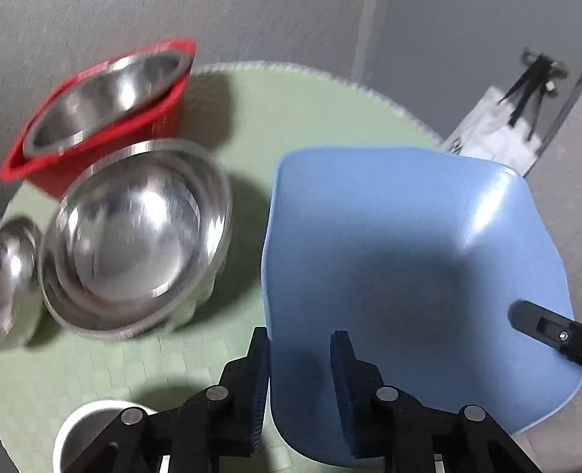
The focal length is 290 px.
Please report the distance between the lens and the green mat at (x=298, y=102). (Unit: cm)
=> 33.0
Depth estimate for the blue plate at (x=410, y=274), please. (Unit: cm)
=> 20.6
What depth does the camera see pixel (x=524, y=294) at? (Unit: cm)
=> 15.4
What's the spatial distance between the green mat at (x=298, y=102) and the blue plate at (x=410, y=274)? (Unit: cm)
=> 24.6
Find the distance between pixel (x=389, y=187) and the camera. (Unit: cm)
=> 19.7
